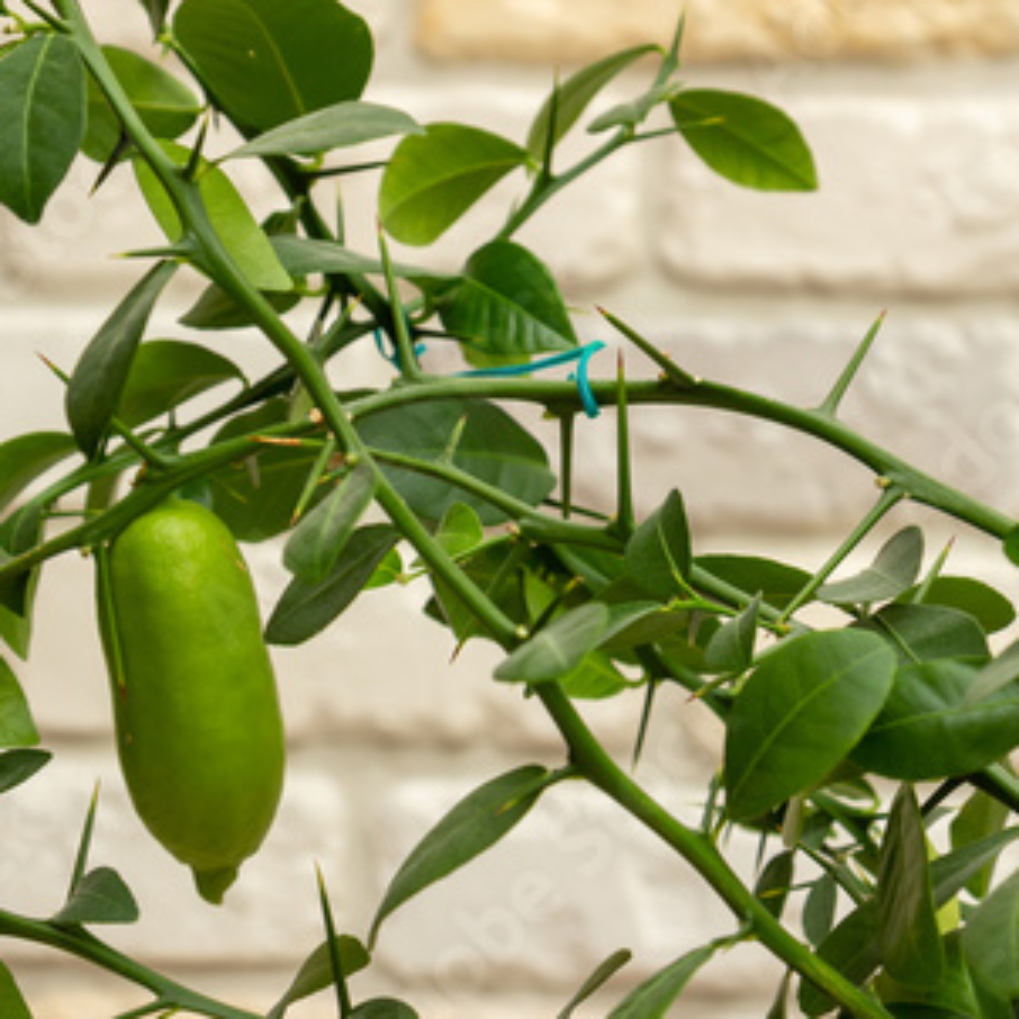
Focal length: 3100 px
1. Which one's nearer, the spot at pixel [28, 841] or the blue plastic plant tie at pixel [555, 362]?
The blue plastic plant tie at pixel [555, 362]
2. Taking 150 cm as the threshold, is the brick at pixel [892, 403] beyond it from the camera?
No
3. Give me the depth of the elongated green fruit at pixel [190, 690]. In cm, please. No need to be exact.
Roughly 45 cm
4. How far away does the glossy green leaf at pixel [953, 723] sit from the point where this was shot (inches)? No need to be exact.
Roughly 17 in
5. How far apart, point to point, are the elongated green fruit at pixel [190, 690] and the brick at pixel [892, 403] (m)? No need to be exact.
Roughly 0.50 m
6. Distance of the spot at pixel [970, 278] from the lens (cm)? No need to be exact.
Roughly 92 cm
